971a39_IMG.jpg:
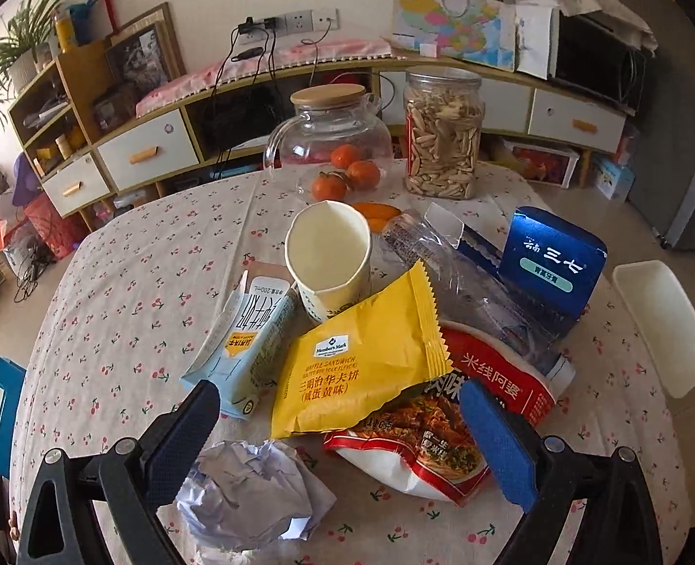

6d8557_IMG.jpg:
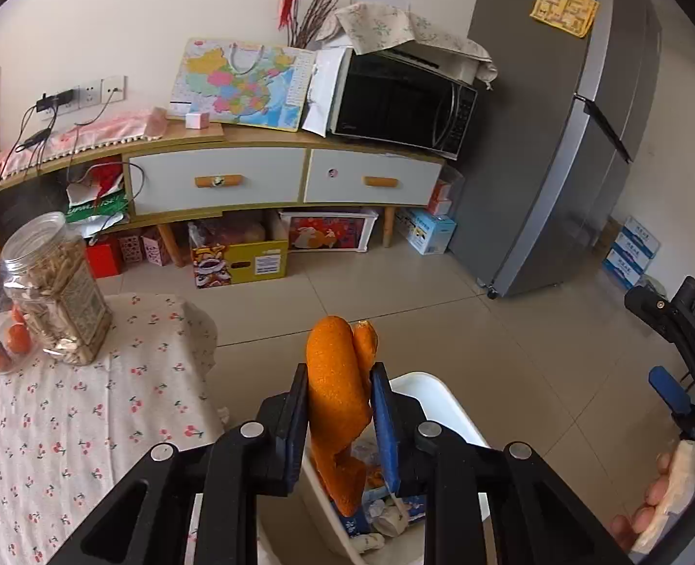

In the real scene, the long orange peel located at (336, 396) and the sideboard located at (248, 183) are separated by 759 millimeters, point to point.
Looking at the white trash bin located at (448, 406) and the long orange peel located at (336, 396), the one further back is the white trash bin.
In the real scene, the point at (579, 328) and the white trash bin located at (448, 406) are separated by 1153 millimeters, point to point.
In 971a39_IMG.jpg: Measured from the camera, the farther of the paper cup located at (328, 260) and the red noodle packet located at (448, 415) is the paper cup.
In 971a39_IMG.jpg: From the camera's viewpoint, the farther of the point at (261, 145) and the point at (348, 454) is the point at (261, 145).
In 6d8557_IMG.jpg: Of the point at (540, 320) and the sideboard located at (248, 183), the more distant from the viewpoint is the point at (540, 320).
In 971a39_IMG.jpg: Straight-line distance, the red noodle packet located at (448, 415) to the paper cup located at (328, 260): 109 millimeters.
